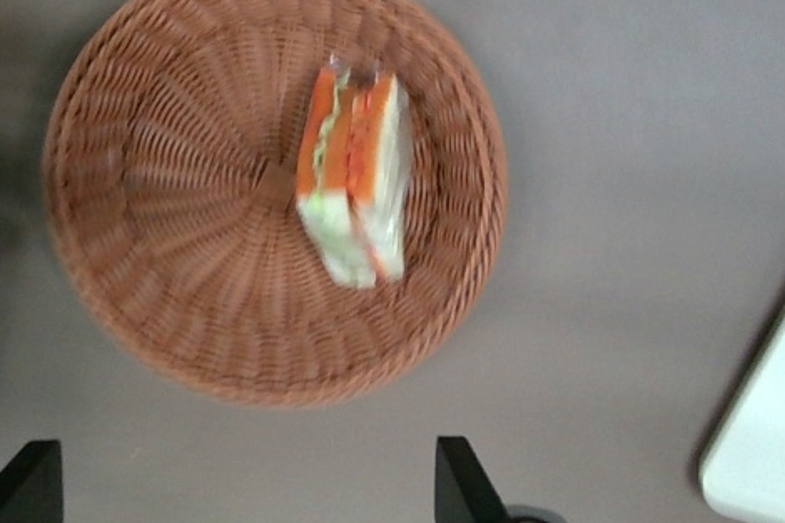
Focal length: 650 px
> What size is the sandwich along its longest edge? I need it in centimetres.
14.6 cm
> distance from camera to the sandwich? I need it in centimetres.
33.7 cm
